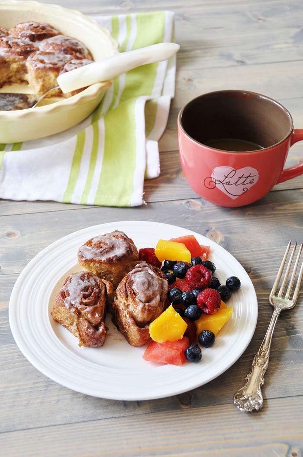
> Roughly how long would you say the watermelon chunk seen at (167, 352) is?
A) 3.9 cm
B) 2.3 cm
A)
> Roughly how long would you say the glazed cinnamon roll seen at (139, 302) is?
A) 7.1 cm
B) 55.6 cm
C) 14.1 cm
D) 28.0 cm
A)
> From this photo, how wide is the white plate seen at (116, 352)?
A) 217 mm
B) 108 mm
A)
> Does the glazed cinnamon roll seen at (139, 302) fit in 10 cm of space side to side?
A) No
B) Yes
B)
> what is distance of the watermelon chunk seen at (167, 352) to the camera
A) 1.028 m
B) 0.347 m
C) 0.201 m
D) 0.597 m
D)
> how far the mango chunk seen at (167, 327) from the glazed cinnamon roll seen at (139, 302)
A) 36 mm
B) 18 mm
A)
